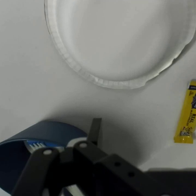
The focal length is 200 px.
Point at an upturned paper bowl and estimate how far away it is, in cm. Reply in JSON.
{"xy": [120, 43], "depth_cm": 18.3}
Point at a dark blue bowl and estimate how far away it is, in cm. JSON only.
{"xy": [56, 131], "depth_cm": 27.3}
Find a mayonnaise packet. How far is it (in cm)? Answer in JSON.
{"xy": [192, 114], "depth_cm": 27.5}
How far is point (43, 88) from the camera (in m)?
0.275
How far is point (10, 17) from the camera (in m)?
0.220
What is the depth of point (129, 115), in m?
0.295
